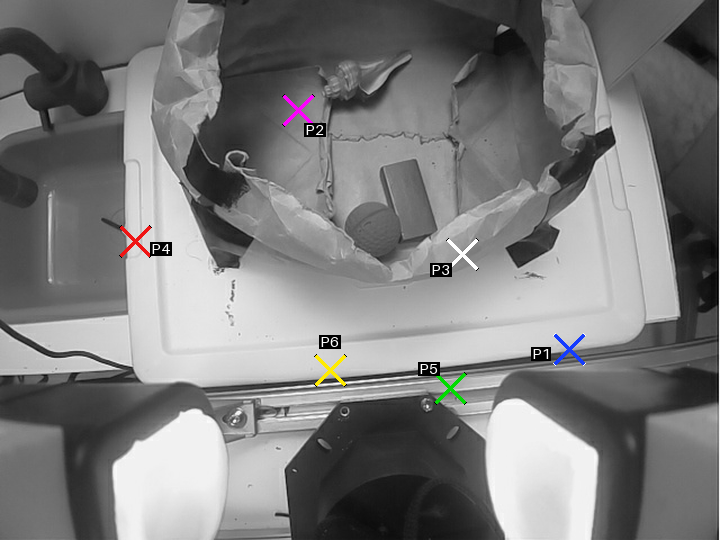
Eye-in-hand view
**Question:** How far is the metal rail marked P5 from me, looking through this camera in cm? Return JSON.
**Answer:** {"value_cm": 28}

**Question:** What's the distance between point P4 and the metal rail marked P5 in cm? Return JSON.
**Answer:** {"value_cm": 28}

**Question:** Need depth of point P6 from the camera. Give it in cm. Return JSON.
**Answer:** {"value_cm": 29}

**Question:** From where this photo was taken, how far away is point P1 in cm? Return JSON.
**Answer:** {"value_cm": 28}

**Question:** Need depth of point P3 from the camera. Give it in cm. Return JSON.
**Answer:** {"value_cm": 17}

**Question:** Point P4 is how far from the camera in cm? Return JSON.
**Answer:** {"value_cm": 30}

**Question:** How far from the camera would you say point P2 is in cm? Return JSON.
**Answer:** {"value_cm": 30}

